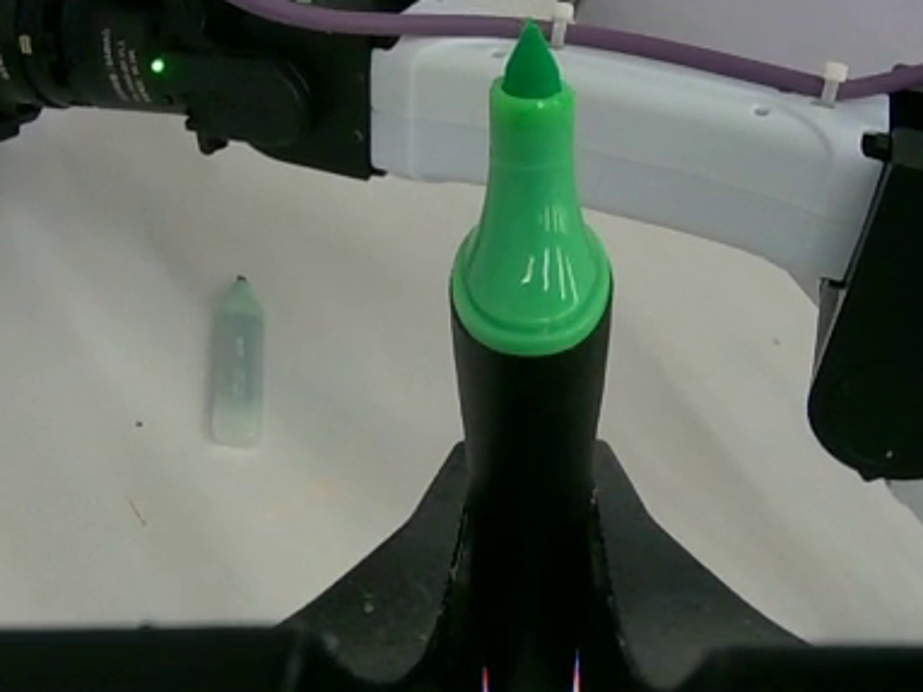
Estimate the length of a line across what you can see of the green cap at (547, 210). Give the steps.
Real size ≈ 2.5 cm
Opposite edges: (516, 353), (573, 91)
Size in pixels = √((573 - 516)² + (353 - 91)²) = 268 px
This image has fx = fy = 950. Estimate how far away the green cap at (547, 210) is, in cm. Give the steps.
Distance from the camera = focal length · real size / size in pixels = 950 · 2.5 / 268 = 8.9 cm
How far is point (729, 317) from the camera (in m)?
0.72
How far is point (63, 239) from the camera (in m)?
0.47
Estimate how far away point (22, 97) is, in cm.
37.8
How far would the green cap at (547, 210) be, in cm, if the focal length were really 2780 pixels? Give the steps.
Distance from the camera = focal length · real size / size in pixels = 2780 · 2.5 / 268 = 25.9 cm
